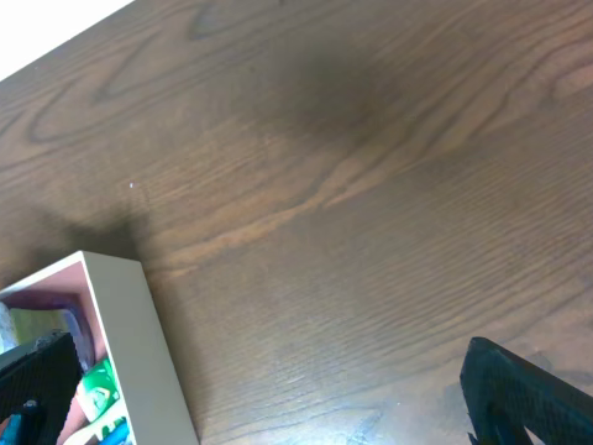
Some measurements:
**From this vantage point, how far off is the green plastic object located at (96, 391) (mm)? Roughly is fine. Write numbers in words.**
three hundred sixty-nine millimetres

